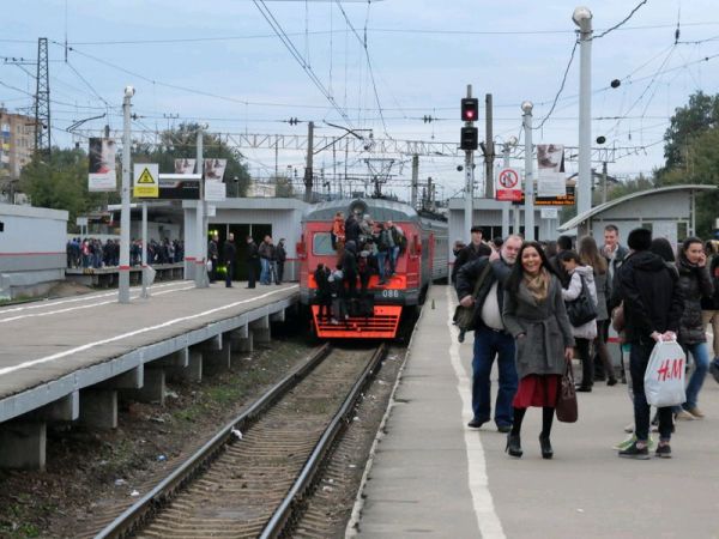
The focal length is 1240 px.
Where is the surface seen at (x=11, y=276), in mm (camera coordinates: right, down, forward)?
(-12833, 243, 45844)

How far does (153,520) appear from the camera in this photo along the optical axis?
970cm

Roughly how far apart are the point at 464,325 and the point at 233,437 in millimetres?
3861

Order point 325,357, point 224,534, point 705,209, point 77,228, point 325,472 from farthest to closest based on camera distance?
1. point 77,228
2. point 705,209
3. point 325,357
4. point 325,472
5. point 224,534

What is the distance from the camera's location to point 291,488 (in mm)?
10438

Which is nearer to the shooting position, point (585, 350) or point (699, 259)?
point (699, 259)

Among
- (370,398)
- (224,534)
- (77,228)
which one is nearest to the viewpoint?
(224,534)

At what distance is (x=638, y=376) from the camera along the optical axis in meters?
9.82

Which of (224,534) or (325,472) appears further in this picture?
(325,472)

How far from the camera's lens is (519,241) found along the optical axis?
1074 cm

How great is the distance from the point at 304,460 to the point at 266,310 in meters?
12.6

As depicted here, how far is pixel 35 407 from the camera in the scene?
10.5m

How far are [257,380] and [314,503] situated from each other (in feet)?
34.6

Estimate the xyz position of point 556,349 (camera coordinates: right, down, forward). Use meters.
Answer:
(1.53, 0.62, 9.66)

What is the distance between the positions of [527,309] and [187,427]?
6.81 metres

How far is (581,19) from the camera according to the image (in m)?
19.0

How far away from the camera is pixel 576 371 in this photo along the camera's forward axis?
16266mm

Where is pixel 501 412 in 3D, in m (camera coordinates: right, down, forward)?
(1.33, 1.34, 11.64)

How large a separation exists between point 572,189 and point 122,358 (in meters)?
37.7

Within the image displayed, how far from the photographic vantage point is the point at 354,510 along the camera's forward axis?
8.63 metres

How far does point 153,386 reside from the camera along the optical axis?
16.4 m

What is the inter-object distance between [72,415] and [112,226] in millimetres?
64538

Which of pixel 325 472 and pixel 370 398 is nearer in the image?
pixel 325 472
